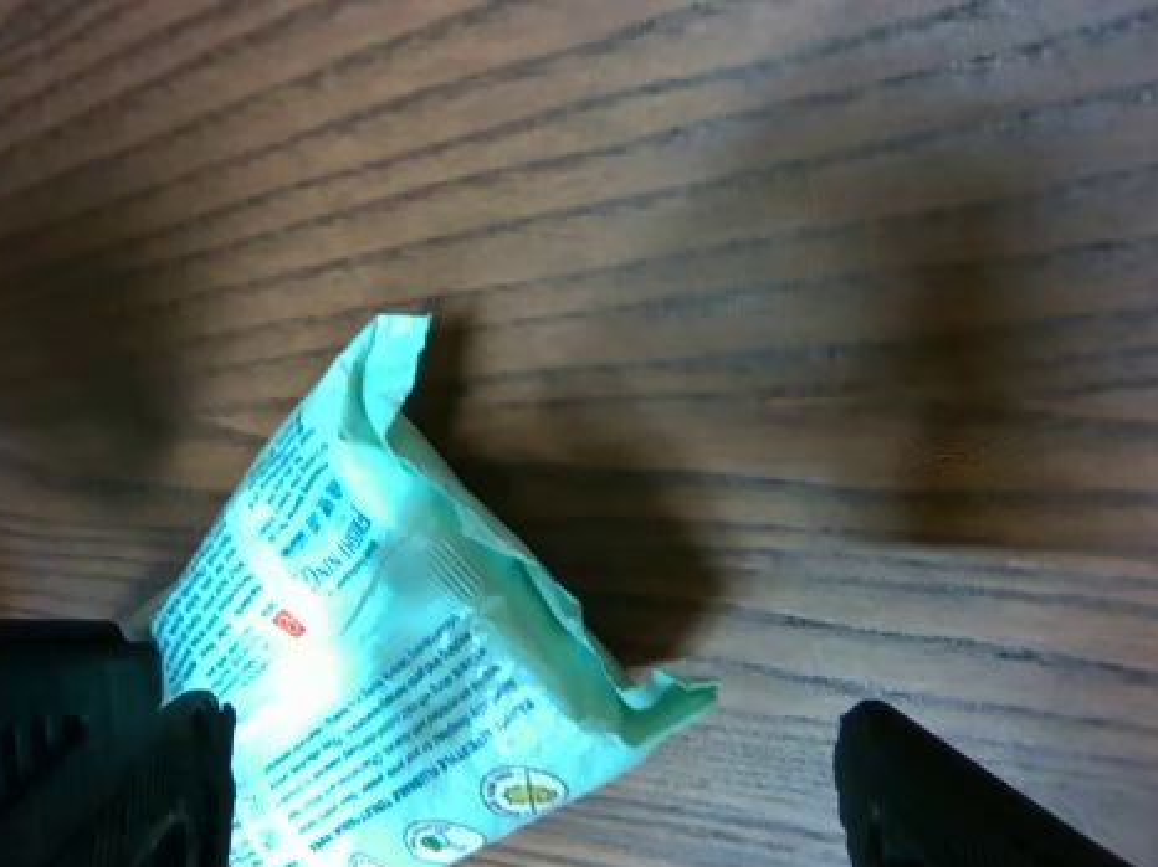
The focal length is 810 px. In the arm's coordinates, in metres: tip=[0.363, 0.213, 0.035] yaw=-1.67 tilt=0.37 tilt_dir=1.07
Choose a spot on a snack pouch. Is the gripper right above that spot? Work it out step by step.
Snack pouch: pixel (371, 619)
Spot straight below the gripper: (599, 664)
Gap right in the image: about -0.034 m
Gap up in the image: about 0.001 m
Image right, in the arm's axes = (cos(yaw), sin(yaw)) = (cos(-1.67), sin(-1.67)) = (-0.099, -0.995)
Image up, in the arm's axes = (-sin(yaw), cos(yaw)) = (0.995, -0.099)
Move = gap right * image right + gap up * image up = -0.034 * (-0.099, -0.995) + 0.001 * (0.995, -0.099) = (0.004, 0.034) m
New position = tip + move = (0.363, 0.213) + (0.004, 0.034) = (0.367, 0.247) m
Length of the move = sqrt(0.004^2 + 0.034^2) = 0.034 m
Lined up (within 0.02 m)? 0.034 >= 0.02, so no
